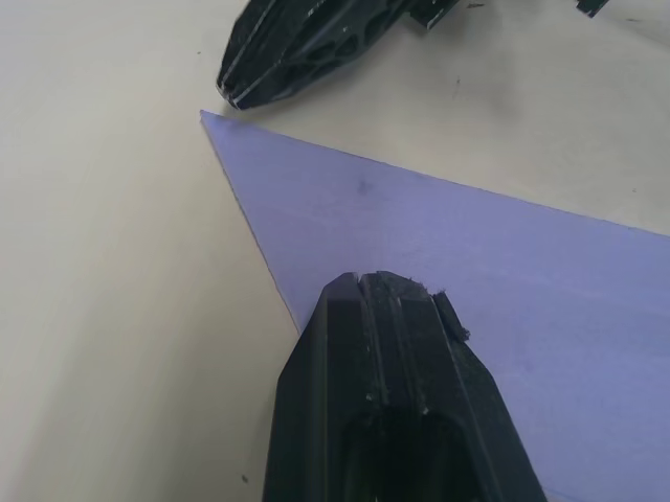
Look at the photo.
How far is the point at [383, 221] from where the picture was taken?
About 10.7 centimeters.
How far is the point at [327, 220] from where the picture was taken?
About 10.5 centimeters.
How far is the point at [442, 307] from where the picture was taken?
About 7.3 centimeters.
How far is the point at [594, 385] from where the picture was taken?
About 9.3 centimeters.
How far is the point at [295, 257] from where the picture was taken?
About 10.0 centimeters.
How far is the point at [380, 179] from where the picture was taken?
About 11.1 centimeters.
